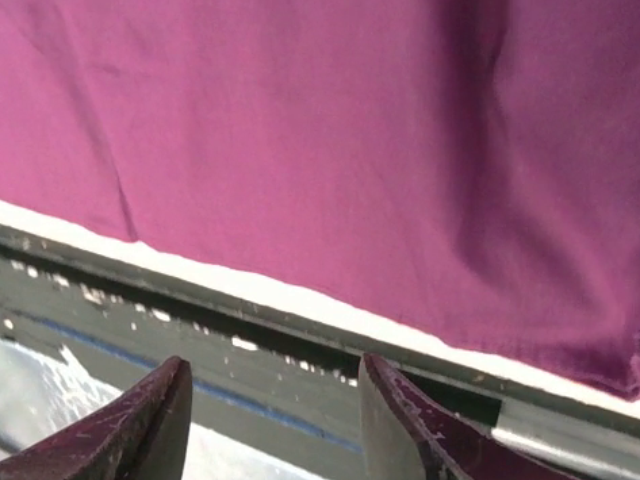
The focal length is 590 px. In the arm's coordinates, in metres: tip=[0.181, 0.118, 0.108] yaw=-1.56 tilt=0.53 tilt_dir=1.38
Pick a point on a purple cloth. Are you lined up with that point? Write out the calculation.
Purple cloth: at (527, 149)
Where the gripper would land: (407, 185)
Gap right in the picture ≈ 0.034 m
Gap up in the picture ≈ 0.025 m
Picture right, in the arm's axes = (cos(yaw), sin(yaw)) = (cos(-1.56), sin(-1.56)) = (0.011, -1.000)
Picture up, in the arm's axes = (-sin(yaw), cos(yaw)) = (1.000, 0.011)
Move = gap right · picture right + gap up · picture up = 0.034 · (0.011, -1.000) + 0.025 · (1.000, 0.011) = (0.025, -0.034) m
Goal = tip + move = (0.181, 0.118) + (0.025, -0.034) = (0.206, 0.084) m
Length of the move = √(0.025² + (-0.034)²) = 0.042 m
Lined up (within 0.02 m)? 0.042 ≥ 0.02, so no
